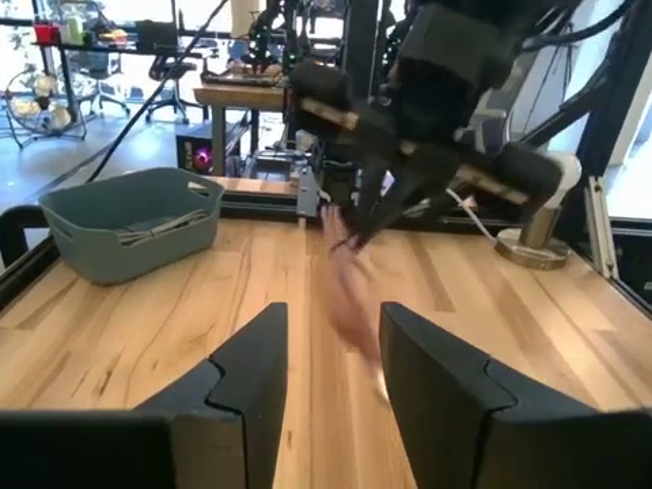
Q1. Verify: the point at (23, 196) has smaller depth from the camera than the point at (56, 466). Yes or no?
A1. no

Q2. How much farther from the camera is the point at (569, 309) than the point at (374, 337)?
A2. 85 millimetres

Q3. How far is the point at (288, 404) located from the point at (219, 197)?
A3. 310 millimetres

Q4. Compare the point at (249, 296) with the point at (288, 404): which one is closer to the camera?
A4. the point at (288, 404)

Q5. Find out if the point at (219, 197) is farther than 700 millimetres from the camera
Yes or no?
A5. no

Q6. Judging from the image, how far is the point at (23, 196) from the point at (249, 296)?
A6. 2870 millimetres

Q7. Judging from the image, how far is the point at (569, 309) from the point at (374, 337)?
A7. 259 millimetres

